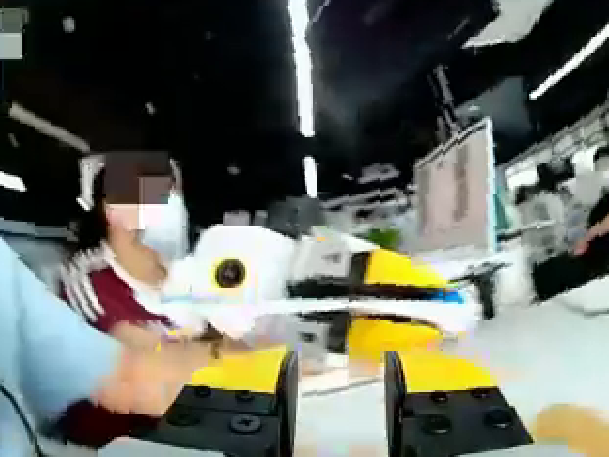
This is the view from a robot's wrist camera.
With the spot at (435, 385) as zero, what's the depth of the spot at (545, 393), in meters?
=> 0.241 m
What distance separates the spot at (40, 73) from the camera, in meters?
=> 3.068 m
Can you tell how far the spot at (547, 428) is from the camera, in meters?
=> 0.263 m
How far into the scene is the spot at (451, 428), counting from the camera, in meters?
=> 0.071 m
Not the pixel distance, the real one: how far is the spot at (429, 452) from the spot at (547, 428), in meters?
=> 0.287 m
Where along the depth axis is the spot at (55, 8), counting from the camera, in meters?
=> 2.376 m
